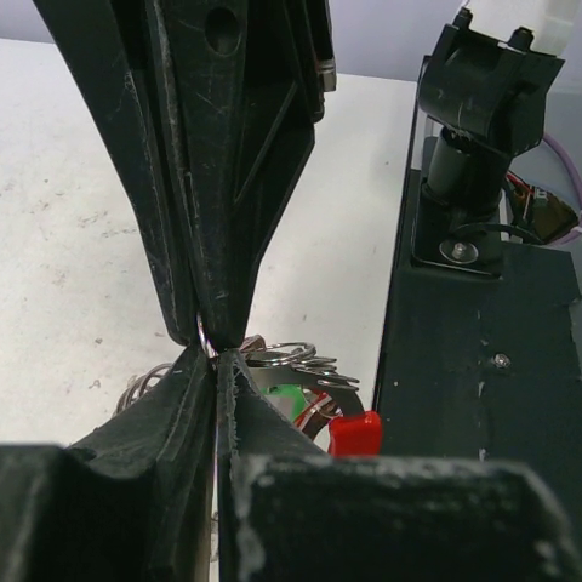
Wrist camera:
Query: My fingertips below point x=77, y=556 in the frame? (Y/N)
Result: N
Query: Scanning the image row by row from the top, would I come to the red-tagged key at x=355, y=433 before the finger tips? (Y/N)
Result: N
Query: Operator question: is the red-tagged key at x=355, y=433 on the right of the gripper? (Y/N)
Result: Y
